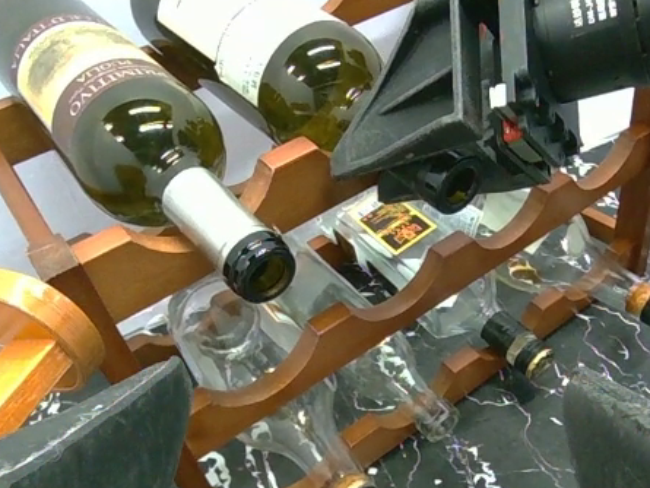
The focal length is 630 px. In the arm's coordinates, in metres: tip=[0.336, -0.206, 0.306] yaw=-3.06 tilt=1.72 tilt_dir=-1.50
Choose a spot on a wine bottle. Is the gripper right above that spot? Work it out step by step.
Wine bottle: pixel (132, 127)
Where the gripper would land: below the picture
Offset right in the picture ≈ -0.114 m
Offset up in the picture ≈ 0.170 m
Picture right, in the arm's axes = (cos(yaw), sin(yaw)) = (cos(-3.06), sin(-3.06)) = (-0.997, -0.082)
Picture up, in the arm's axes = (-sin(yaw), cos(yaw)) = (0.082, -0.997)
Move = offset right · picture right + offset up · picture up = -0.114 · (-0.997, -0.082) + 0.170 · (0.082, -0.997) = (0.128, -0.160) m
New position = tip + move = (0.336, -0.206) + (0.128, -0.160) = (0.464, -0.366) m
Distance to move = √(0.128² + (-0.160)²) = 0.205 m
Lined up (within 0.02 m)? 0.205 ≥ 0.02, so no
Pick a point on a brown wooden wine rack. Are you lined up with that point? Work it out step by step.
Brown wooden wine rack: pixel (120, 269)
Where the gripper would land: below the picture
Offset right in the picture ≈ -0.114 m
Offset up in the picture ≈ 0.109 m
Picture right, in the arm's axes = (cos(yaw), sin(yaw)) = (cos(-3.06), sin(-3.06)) = (-0.997, -0.082)
Picture up, in the arm's axes = (-sin(yaw), cos(yaw)) = (0.082, -0.997)
Move = offset right · picture right + offset up · picture up = -0.114 · (-0.997, -0.082) + 0.109 · (0.082, -0.997) = (0.123, -0.099) m
New position = tip + move = (0.336, -0.206) + (0.123, -0.099) = (0.459, -0.305) m
Distance to move = √(0.123² + (-0.099)²) = 0.158 m
Lined up (within 0.02 m)? 0.158 ≥ 0.02, so no
